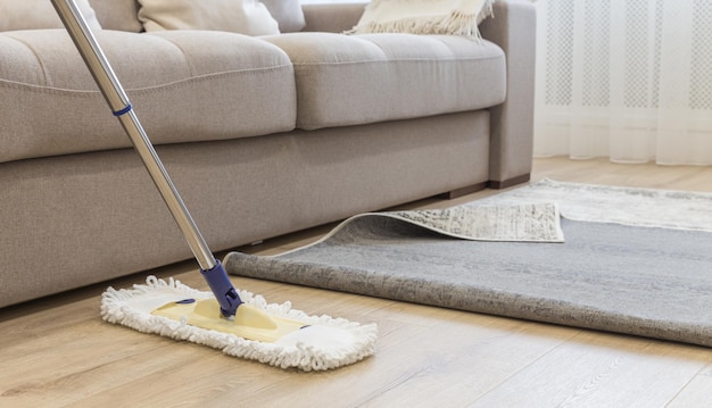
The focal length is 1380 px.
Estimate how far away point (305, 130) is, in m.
3.153
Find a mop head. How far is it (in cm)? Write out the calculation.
Position in the image: (279, 354)
Edges: (101, 299), (374, 351)
Size in pixels = √((374 − 101)² + (351 − 299)²) = 278 px
Actual size ≈ 47.7 cm
Distance = focal length × actual size / size in pixels = 1380 × 47.7 / 278 = 236.8 cm
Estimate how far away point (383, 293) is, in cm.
264.2
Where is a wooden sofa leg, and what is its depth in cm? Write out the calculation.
Position in the image: (463, 191)
Edges: (438, 197), (486, 184)
Size in pixels = √((486 − 438)² + (197 − 184)²) = 50 px
Actual size ≈ 13.7 cm
Distance = focal length × actual size / size in pixels = 1380 × 13.7 / 50 = 378.1 cm
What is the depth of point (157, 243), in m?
2.785
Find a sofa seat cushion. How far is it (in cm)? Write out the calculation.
Position in the image: (390, 76)
Edges: (297, 76), (504, 76)
Size in pixels = 504 − 297 = 207 px
Actual size ≈ 50.3 cm
Distance = focal length × actual size / size in pixels = 1380 × 50.3 / 207 = 335.3 cm
